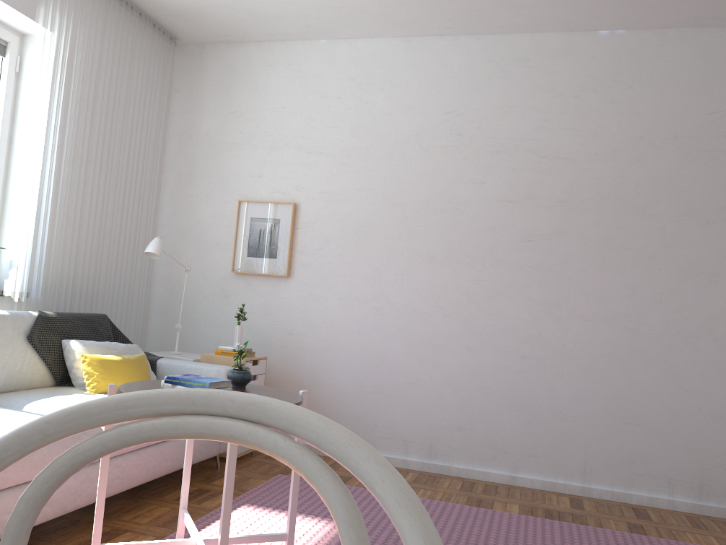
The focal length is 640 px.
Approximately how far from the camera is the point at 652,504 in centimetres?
377

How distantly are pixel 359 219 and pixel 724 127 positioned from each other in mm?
2318

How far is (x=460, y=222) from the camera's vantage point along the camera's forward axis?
13.9 ft

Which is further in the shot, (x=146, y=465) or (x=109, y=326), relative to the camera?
(x=109, y=326)

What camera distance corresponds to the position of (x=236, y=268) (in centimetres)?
459

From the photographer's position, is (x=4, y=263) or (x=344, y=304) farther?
(x=344, y=304)

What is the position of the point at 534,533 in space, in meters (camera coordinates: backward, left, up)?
(-3.05, -0.82, -1.25)

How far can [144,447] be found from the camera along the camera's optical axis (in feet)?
9.70

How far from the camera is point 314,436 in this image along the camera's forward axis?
0.44 m

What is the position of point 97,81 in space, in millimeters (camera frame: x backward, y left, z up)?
(-3993, 1648, 1188)

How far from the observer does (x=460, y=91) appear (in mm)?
4305

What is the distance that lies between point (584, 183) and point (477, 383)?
1435 mm

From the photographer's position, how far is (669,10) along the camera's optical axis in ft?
12.4

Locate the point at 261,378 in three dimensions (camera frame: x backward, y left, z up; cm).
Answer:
(-420, 67, -70)

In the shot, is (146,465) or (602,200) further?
(602,200)

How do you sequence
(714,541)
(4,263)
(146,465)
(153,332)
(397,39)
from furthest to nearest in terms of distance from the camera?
(153,332)
(397,39)
(4,263)
(714,541)
(146,465)

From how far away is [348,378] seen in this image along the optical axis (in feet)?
14.2

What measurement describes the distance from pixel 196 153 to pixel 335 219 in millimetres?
1224

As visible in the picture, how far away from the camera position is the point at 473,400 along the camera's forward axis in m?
4.11

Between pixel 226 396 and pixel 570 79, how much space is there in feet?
13.6

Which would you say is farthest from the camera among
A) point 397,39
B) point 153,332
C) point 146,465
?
point 153,332

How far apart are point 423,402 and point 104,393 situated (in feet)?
6.51

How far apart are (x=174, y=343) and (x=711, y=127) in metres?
3.86
